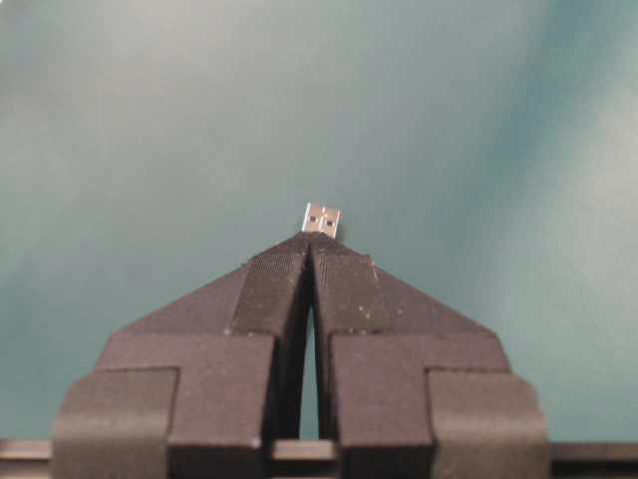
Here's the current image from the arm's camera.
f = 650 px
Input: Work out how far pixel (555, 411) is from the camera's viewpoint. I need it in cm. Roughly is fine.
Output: Around 20 centimetres.
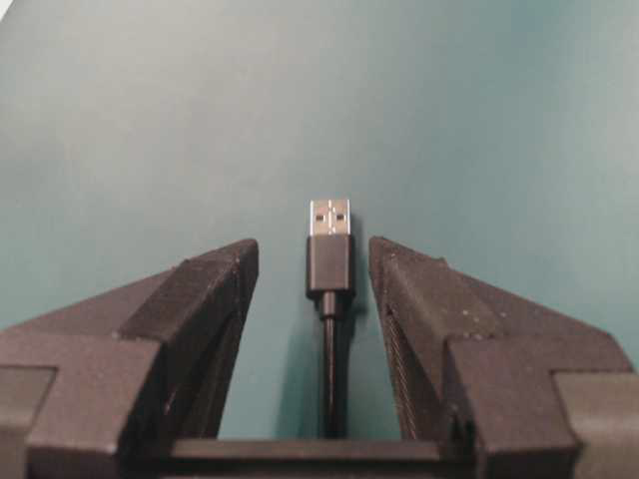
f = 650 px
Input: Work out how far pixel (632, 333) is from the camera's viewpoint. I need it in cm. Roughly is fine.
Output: Around 15 centimetres.
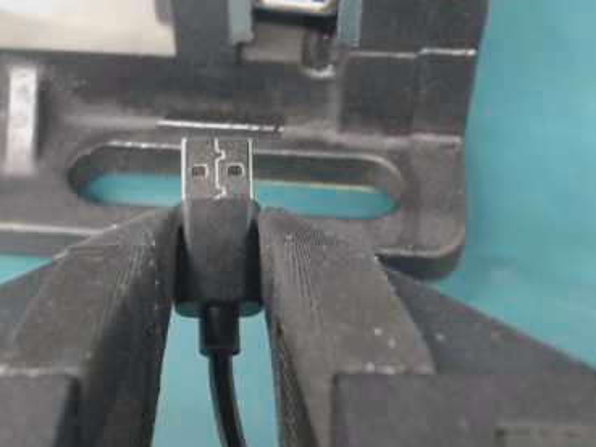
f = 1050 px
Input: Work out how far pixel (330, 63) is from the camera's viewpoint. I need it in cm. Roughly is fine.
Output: Around 22 centimetres.
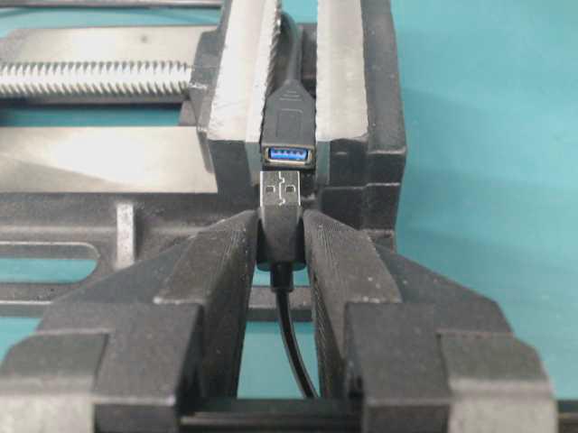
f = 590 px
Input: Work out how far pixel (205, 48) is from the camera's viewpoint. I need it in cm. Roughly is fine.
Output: Around 22 centimetres.
